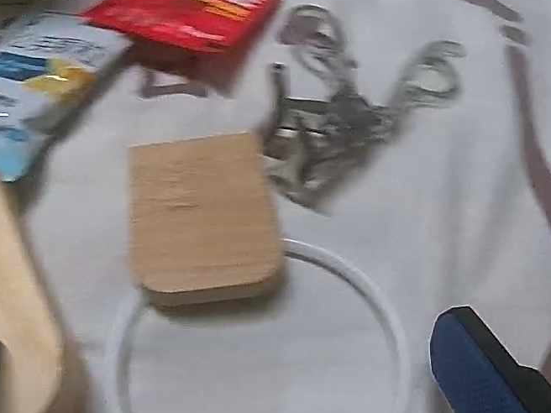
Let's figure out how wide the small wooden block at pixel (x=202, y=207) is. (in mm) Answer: approx. 41 millimetres
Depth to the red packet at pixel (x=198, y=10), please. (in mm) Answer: approx. 199 millimetres
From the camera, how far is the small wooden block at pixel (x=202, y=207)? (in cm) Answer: approx. 14.8 centimetres
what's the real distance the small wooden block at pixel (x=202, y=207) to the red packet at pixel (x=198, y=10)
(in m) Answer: approx. 0.089 metres
